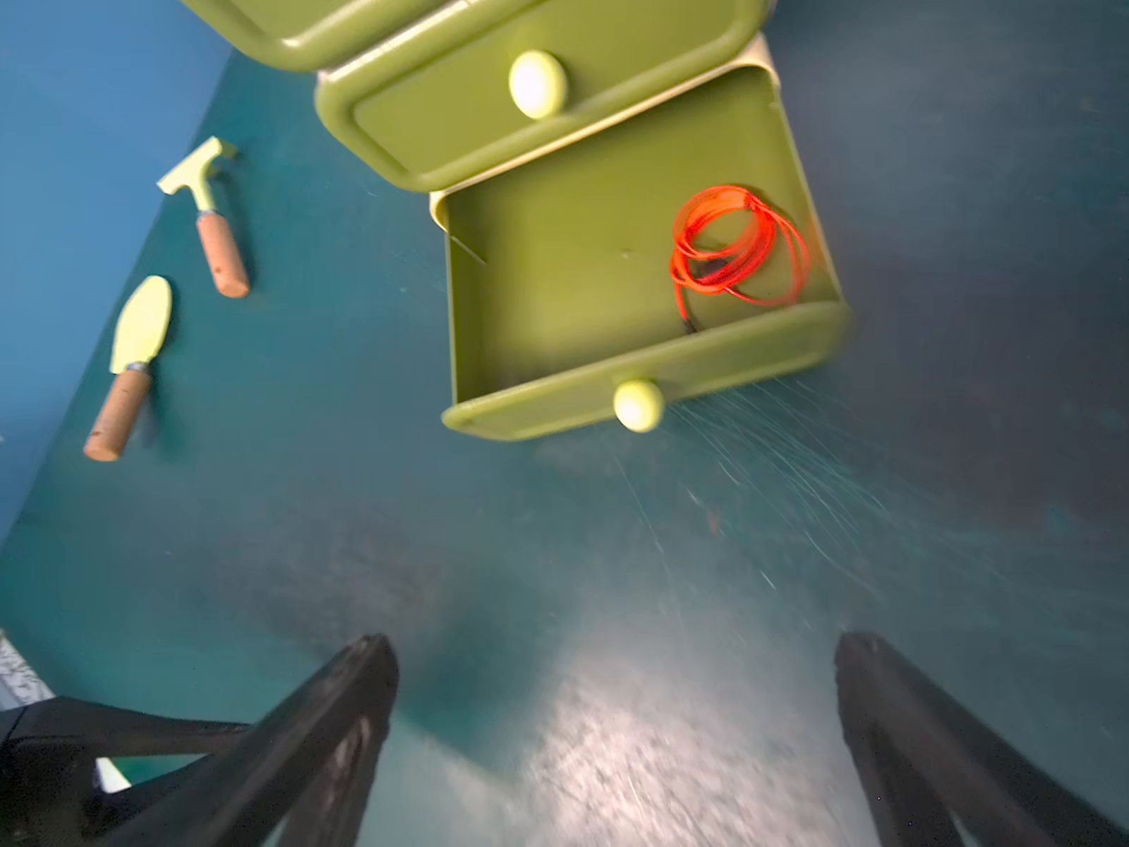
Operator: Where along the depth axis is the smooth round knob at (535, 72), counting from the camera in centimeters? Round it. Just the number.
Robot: 20
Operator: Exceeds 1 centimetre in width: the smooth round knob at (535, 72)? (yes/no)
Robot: Yes.
